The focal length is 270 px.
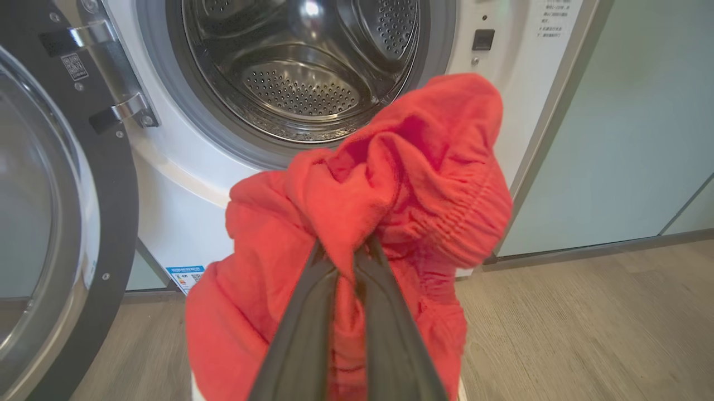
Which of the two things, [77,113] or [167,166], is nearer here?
[77,113]

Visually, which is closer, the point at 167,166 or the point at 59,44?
the point at 59,44

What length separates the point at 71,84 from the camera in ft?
0.803

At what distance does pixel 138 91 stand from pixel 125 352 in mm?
523

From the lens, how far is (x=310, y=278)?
0.248ft

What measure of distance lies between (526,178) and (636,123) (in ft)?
0.546

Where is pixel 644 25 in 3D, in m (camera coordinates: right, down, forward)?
(0.336, -0.195, 0.297)

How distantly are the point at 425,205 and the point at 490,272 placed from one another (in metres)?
0.642

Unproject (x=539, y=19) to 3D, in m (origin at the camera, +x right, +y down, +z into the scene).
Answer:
(0.191, -0.181, 0.277)

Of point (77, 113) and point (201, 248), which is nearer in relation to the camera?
point (77, 113)

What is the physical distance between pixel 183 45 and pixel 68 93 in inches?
4.50

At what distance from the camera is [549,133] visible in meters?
0.388

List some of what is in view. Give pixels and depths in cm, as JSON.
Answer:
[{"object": "washing machine door", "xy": [120, 223], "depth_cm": 30.0}]

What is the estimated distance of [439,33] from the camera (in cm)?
29.5

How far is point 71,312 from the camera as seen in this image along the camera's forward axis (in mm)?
244

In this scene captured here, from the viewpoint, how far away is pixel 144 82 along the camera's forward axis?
303mm

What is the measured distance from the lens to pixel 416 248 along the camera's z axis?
0.097 m

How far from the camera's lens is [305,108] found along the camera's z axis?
0.349 meters
